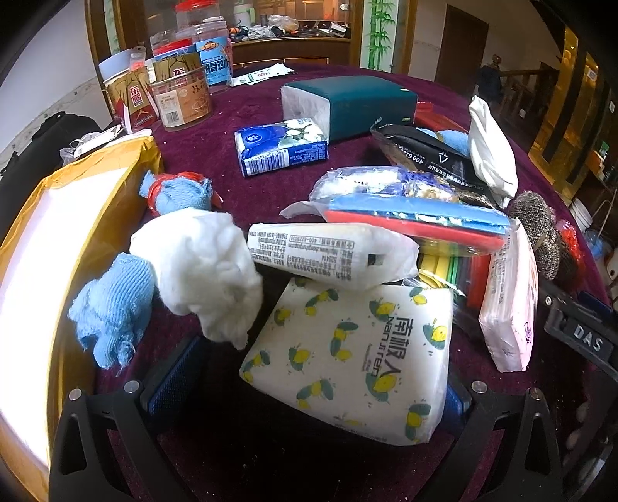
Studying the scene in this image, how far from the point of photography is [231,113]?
0.897 ft

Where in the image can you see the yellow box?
(77, 216)

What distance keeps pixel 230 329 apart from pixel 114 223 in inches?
4.86

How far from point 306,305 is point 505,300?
0.308 ft

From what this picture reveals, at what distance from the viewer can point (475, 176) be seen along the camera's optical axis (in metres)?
0.152

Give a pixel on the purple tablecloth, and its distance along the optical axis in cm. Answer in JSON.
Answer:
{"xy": [255, 193], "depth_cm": 17.2}

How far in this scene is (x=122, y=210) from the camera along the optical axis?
132 mm

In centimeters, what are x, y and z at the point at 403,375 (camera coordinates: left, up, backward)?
(-3.3, -3.7, -6.9)

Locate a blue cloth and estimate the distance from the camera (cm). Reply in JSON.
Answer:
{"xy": [112, 309], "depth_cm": 7.7}

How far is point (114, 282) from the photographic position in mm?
84

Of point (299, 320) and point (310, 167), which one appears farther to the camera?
point (310, 167)

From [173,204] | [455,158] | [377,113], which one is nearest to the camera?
[173,204]

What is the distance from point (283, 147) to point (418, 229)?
12.7 centimetres

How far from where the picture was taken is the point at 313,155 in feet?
0.596

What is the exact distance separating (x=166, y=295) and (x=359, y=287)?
0.238 ft

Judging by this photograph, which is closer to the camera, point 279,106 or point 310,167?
point 310,167

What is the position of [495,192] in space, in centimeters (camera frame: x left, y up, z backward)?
(-16.0, 6.2, -14.5)

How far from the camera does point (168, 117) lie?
9.41 inches

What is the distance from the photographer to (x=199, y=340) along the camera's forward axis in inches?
3.77

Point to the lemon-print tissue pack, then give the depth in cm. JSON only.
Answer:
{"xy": [348, 359], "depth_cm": 8.0}

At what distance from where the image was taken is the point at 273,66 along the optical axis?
403mm
